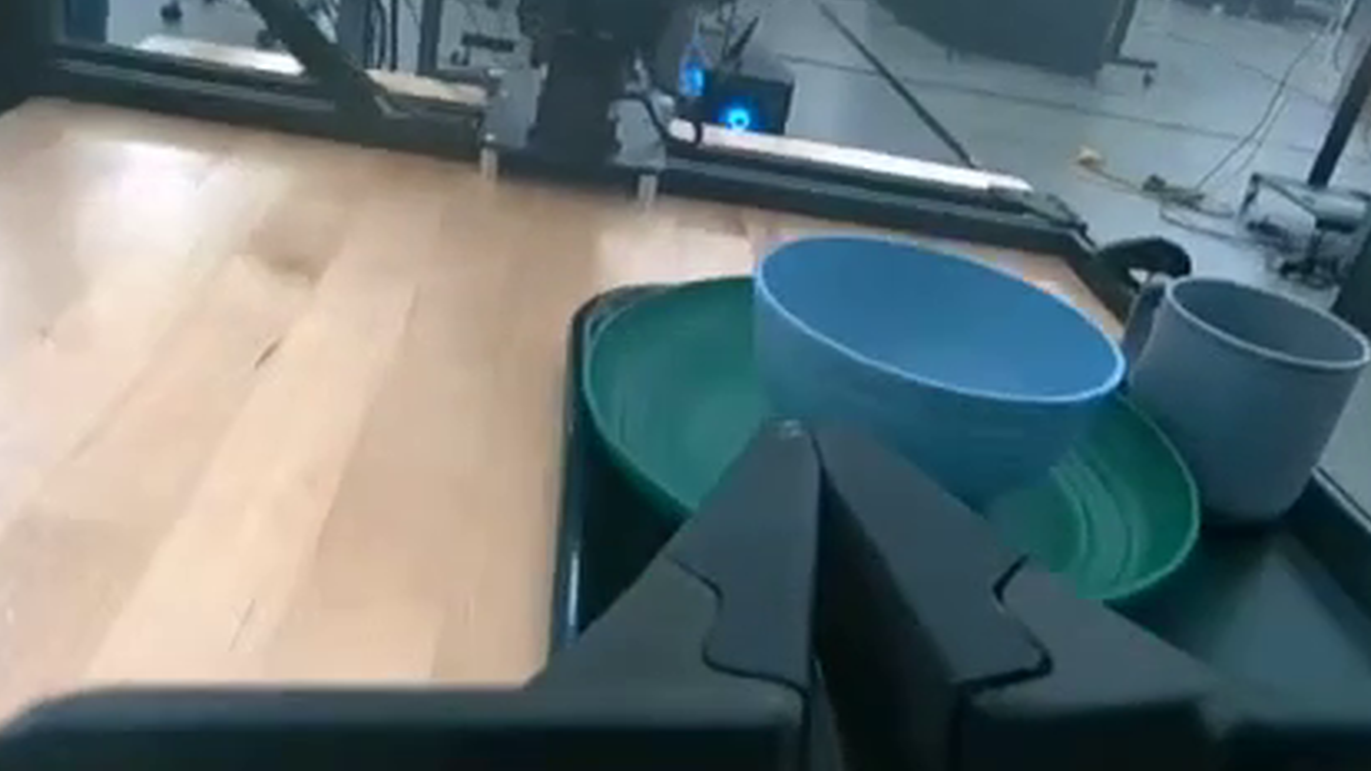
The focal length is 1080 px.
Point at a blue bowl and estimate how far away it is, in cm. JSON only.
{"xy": [975, 415], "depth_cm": 36.9}
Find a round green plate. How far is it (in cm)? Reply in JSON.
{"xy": [1107, 517], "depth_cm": 43.1}
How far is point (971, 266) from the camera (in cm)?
49.5
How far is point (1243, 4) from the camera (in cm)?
473.4
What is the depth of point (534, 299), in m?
0.557
